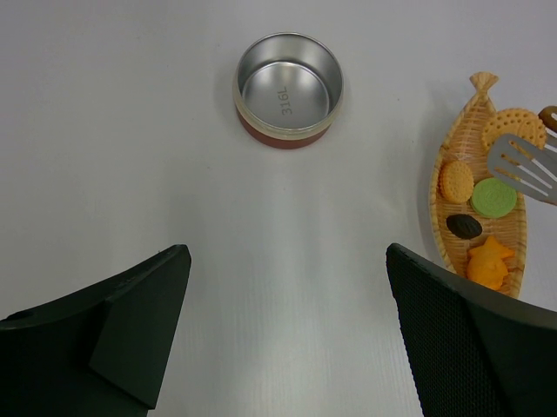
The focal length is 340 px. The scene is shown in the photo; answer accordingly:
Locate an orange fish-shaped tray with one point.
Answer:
(439, 217)

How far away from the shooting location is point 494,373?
0.070 metres

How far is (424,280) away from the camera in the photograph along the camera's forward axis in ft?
0.349

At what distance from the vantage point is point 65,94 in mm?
369

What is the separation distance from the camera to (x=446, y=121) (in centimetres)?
40.8

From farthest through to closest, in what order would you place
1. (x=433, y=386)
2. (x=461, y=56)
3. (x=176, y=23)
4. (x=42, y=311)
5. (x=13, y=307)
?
1. (x=461, y=56)
2. (x=176, y=23)
3. (x=13, y=307)
4. (x=433, y=386)
5. (x=42, y=311)

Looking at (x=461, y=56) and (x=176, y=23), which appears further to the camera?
(x=461, y=56)

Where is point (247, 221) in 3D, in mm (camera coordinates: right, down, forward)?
(-38, 13, 362)

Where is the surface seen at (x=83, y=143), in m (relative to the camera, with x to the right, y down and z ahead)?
(-0.213, -0.070, 0.361)

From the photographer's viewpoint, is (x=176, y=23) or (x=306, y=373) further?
(x=176, y=23)

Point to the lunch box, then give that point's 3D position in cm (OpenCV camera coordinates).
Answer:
(288, 85), at (0.6, -14.0, 38.3)

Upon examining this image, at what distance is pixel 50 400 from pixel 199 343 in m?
0.285

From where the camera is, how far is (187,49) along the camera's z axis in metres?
0.393

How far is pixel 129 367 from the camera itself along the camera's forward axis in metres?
0.095

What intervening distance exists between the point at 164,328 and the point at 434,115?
15.65 inches

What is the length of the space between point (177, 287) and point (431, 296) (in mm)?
93

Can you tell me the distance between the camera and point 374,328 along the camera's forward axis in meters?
0.354

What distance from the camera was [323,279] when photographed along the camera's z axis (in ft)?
1.175

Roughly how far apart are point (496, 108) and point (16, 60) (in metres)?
0.563
